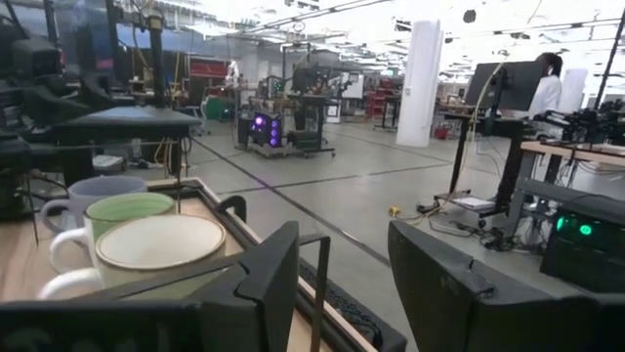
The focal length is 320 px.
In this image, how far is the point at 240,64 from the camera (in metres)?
5.614

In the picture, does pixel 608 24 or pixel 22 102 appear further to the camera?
pixel 608 24

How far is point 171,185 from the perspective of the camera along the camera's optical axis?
32.30 inches

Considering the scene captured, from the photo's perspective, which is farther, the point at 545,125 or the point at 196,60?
the point at 196,60

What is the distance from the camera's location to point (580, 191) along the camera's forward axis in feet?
7.153

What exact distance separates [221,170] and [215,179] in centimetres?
39.0

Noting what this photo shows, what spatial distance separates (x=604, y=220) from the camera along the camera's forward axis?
1938mm

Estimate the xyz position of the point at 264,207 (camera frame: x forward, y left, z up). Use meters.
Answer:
(3.100, 0.480, -0.294)

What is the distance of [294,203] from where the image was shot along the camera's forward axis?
10.614 ft

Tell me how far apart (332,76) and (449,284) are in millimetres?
5918

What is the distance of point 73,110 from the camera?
0.505 m

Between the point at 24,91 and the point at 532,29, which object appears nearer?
the point at 24,91

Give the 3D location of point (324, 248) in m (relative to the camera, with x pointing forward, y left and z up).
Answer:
(0.252, -0.009, -0.057)

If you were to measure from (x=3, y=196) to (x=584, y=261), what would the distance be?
2.793 meters

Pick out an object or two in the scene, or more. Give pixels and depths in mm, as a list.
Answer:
- white mug (156, 243): 252 mm

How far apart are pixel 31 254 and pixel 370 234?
7.905 feet

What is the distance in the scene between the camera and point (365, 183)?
403.1cm

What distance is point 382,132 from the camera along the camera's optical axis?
22.602ft
